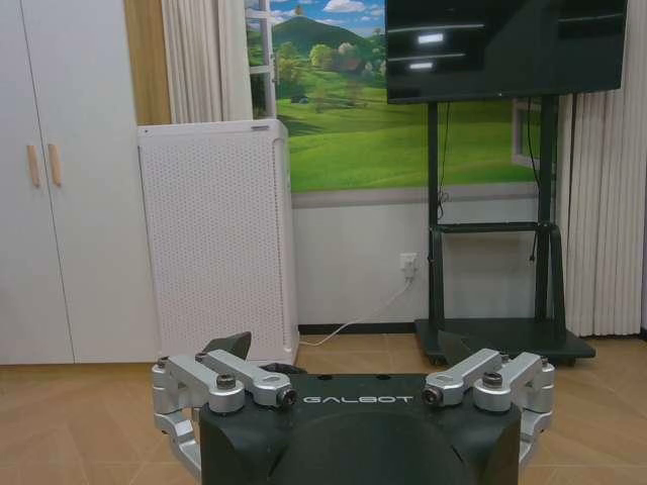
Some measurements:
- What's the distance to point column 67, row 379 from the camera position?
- 1744 millimetres
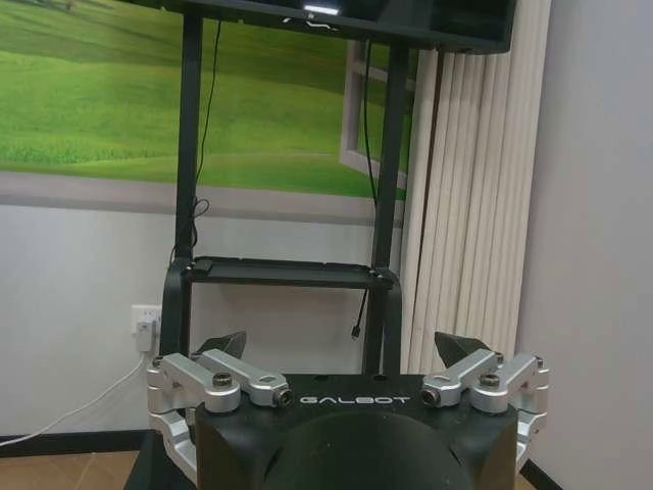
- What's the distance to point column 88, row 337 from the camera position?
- 1074 millimetres
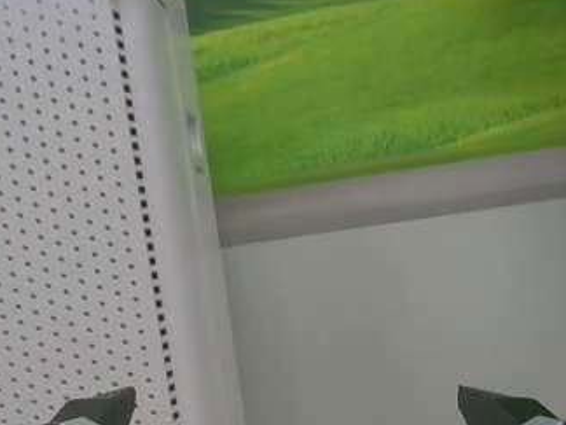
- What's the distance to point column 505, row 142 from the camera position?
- 1134 millimetres
